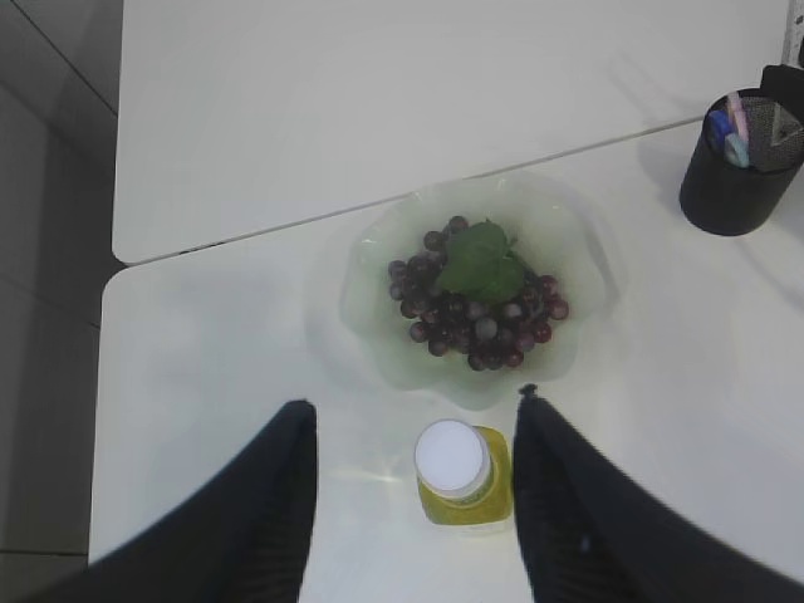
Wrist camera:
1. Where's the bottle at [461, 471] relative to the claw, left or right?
right
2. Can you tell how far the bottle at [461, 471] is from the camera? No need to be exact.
approx. 0.33m
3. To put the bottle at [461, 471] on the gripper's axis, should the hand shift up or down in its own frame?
down
